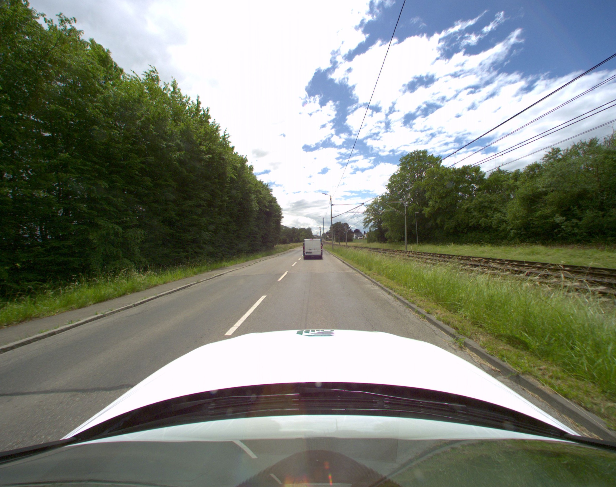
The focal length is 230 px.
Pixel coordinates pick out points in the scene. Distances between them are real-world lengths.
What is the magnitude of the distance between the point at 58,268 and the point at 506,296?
1441 cm

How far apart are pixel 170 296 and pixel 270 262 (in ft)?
37.9

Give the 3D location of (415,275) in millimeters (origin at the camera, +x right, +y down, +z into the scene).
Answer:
(3050, 970, 6819)

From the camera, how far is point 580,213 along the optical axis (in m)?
18.6

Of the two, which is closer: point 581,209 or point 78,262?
point 78,262

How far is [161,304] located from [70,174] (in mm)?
6743

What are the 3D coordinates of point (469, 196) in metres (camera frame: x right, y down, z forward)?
(20.58, -5.91, 30.19)

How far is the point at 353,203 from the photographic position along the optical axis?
3515cm

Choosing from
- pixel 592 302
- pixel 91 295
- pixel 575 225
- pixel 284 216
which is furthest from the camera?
pixel 284 216

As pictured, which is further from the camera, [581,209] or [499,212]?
[499,212]

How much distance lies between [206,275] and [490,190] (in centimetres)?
3631

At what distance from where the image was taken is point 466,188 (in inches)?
1248

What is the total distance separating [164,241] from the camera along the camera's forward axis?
1621 cm

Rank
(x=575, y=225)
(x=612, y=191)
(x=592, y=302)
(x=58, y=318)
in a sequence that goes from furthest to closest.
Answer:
(x=575, y=225), (x=612, y=191), (x=58, y=318), (x=592, y=302)

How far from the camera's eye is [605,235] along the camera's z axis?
18021 millimetres

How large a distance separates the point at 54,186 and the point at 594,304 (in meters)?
14.3

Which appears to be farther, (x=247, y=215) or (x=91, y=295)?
(x=247, y=215)

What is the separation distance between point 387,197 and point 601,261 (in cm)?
3923

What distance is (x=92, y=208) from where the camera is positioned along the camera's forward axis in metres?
10.9

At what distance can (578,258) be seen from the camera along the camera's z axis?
42.1ft

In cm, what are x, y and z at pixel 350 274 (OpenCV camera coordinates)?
(180, 151, 1092)

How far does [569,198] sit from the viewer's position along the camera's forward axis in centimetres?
1941

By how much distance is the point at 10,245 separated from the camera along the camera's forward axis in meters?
8.22
